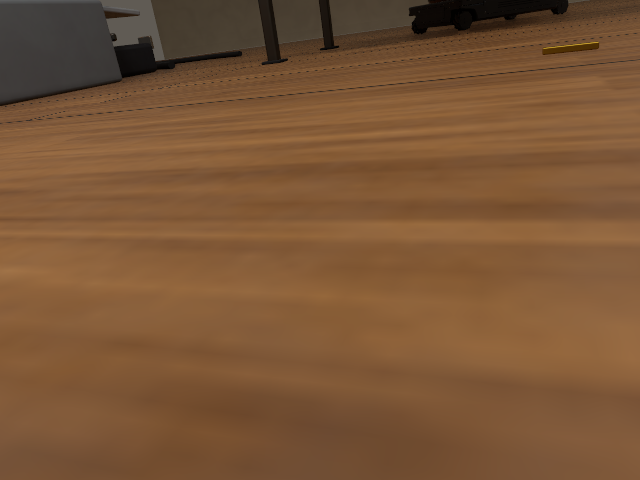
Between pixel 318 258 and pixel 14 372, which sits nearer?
pixel 14 372

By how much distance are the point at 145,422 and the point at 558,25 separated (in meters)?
2.196

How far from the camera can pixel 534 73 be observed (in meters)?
0.775

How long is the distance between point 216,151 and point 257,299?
1.163ft

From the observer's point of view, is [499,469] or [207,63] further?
[207,63]

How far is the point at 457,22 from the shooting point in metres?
2.700

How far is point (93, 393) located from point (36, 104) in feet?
6.247

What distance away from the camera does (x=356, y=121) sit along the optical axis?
598mm

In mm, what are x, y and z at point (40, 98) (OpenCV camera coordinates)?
(-1170, -592, 2110)

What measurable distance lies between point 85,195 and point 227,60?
3.280 meters

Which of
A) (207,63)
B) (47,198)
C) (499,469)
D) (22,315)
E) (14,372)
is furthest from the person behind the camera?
(207,63)

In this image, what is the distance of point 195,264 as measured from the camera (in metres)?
0.267

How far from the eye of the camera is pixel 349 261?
245 millimetres

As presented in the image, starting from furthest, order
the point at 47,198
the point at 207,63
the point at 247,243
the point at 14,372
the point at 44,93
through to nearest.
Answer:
the point at 207,63
the point at 44,93
the point at 47,198
the point at 247,243
the point at 14,372

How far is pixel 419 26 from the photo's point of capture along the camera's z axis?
2998 millimetres

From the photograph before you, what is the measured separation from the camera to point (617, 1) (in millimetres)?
3951

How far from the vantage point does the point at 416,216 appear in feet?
0.945

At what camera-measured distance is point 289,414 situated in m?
0.152

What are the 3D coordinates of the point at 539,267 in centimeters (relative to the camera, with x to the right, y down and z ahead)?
(9.3, 1.2, 21.4)

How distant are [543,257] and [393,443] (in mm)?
126

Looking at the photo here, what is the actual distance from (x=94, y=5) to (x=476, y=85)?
7.399ft

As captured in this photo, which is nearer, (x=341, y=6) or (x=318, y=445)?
(x=318, y=445)

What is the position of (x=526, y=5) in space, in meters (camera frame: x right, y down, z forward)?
(1.158, -1.315, 2.826)
